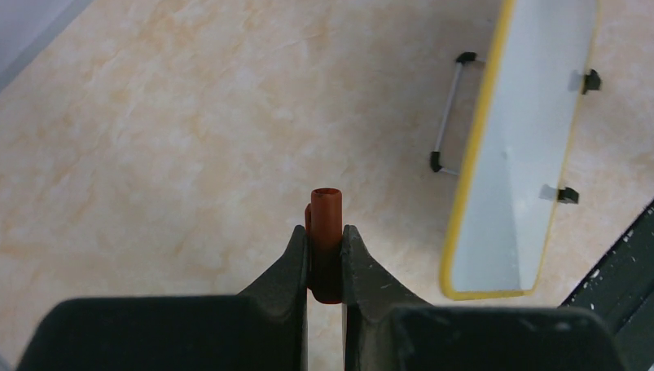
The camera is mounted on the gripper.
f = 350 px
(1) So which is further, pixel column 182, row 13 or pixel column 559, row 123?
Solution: That's pixel column 182, row 13.
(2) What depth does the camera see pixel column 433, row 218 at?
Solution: It's 43.4 cm away.
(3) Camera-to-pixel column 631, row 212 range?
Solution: Roughly 43.1 cm from the viewpoint.
